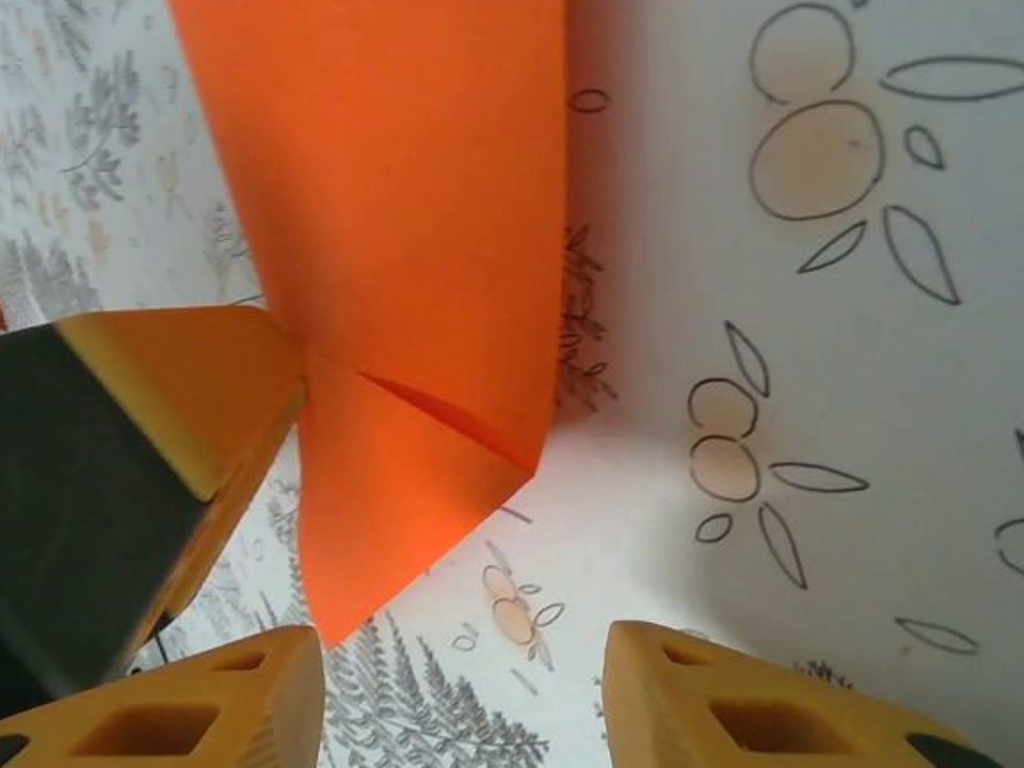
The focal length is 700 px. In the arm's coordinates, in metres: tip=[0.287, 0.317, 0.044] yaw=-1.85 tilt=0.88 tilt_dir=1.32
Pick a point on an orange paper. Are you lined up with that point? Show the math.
Orange paper: pixel (384, 112)
Going straight down, the gripper lands at: (604, 567)
Offset right in the picture ≈ -0.045 m
Offset up in the picture ≈ 0.063 m
Picture right, in the arm's axes = (cos(yaw), sin(yaw)) = (cos(-1.85), sin(-1.85)) = (-0.276, -0.961)
Picture up, in the arm's axes = (-sin(yaw), cos(yaw)) = (0.961, -0.276)
Move = offset right × picture right + offset up × picture up = -0.045 × (-0.276, -0.961) + 0.063 × (0.961, -0.276) = (0.073, 0.026) m
Goal = tip + move = (0.287, 0.317) + (0.073, 0.026) = (0.360, 0.343) m
Length of the move = √(0.073² + 0.026²) = 0.077 m
Lined up (within 0.02 m)? 0.077 ≥ 0.02, so no
